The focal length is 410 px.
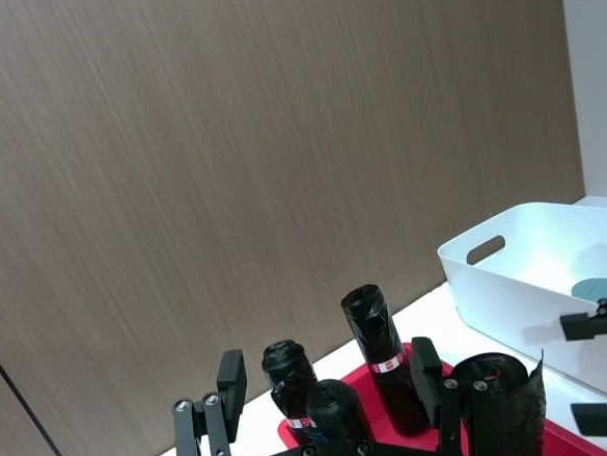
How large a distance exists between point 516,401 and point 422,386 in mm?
118

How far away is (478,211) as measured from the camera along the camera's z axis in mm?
721

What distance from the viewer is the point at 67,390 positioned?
1.581 ft

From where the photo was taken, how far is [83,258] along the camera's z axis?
0.47 metres

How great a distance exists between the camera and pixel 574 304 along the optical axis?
15.11 inches

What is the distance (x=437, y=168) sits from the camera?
668 millimetres

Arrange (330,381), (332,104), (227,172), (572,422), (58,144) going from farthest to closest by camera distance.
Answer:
1. (332,104)
2. (227,172)
3. (58,144)
4. (572,422)
5. (330,381)

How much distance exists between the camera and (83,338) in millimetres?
482

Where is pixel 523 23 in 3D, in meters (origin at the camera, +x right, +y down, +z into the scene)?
(0.390, -0.363, 0.707)

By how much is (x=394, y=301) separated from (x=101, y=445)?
455mm

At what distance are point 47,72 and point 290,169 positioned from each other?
0.30m

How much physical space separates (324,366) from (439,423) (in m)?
0.48

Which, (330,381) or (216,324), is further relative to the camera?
(216,324)

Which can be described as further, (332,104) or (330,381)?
(332,104)

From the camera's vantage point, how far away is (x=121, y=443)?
51.6 cm

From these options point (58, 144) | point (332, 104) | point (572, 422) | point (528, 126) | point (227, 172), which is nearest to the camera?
point (572, 422)

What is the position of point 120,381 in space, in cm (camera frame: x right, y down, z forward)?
(-22.5, 18.9, 50.6)

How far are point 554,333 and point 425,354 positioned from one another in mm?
345

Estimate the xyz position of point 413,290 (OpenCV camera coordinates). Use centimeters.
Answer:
(18.4, 10.4, 68.2)

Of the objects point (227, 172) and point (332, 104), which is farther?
point (332, 104)

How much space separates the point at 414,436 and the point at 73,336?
39.7 cm

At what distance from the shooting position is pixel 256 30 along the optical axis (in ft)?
1.69

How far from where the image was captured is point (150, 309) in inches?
20.05
